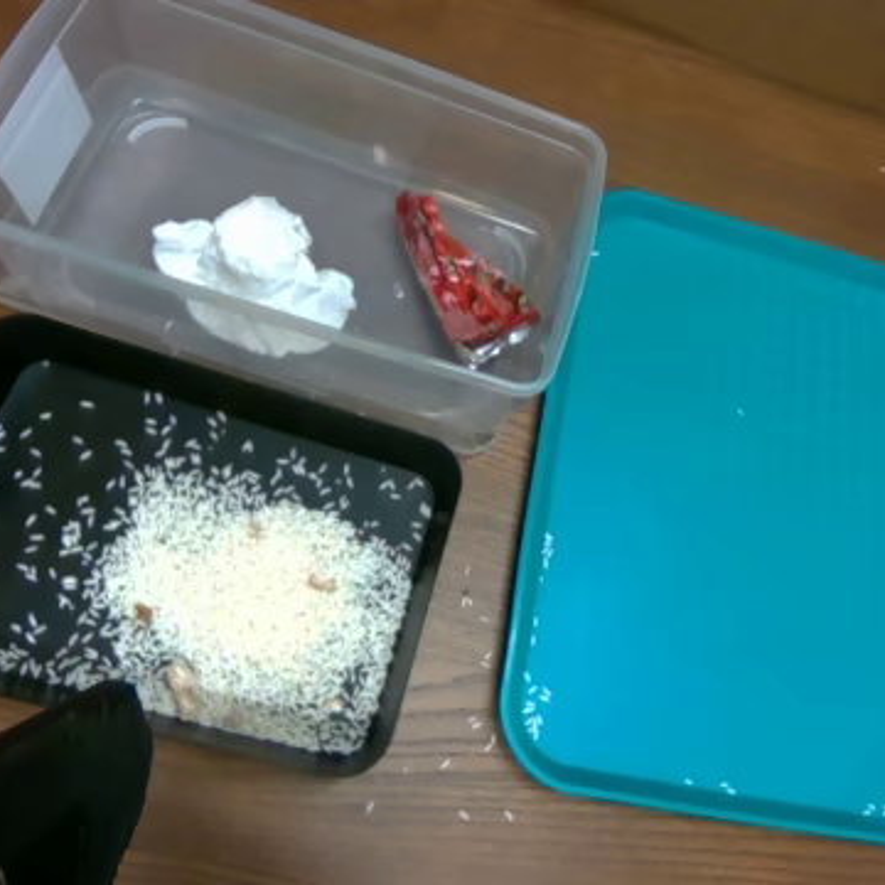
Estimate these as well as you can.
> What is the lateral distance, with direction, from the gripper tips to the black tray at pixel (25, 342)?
left: 28.0 cm
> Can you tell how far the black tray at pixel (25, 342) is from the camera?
43.6 cm
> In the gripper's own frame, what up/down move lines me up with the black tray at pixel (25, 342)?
down: 7.0 cm
